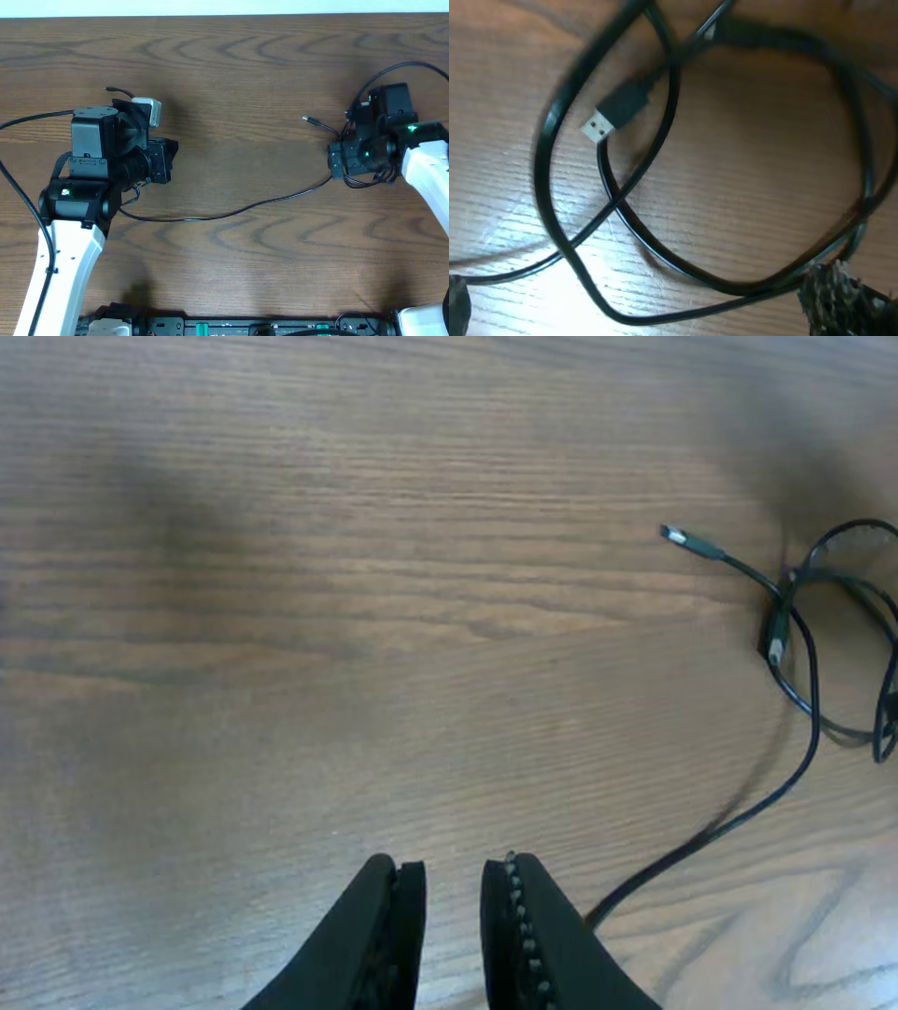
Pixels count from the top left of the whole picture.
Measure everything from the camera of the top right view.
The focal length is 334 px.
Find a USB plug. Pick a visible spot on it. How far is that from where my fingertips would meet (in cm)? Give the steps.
Where the fingertips would meet: pixel (625, 304), depth: about 9.5 cm
USB plug: pixel (610, 115), depth: about 16.0 cm
Forward = object depth - fingertip depth = 16.0 - 9.5 = 6.5 cm
Right of the fingertips: about -0.7 cm
Down from the fingertips: about -6.7 cm
Total distance = sqrt(forward^2 + right^2 + down^2) = sqrt(6.5^2 + (-0.7)^2 + (-6.7)^2) = 9.4 cm
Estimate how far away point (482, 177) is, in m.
0.178
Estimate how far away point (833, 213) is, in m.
0.167
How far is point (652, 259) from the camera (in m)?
0.178
